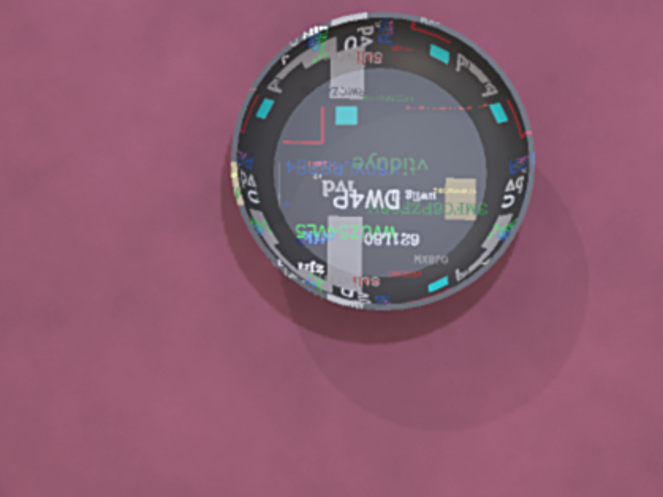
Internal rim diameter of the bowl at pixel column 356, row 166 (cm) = 13.7
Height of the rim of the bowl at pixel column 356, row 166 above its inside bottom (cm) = 2.8
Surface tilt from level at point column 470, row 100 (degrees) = 40
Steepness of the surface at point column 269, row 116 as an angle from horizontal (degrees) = 47
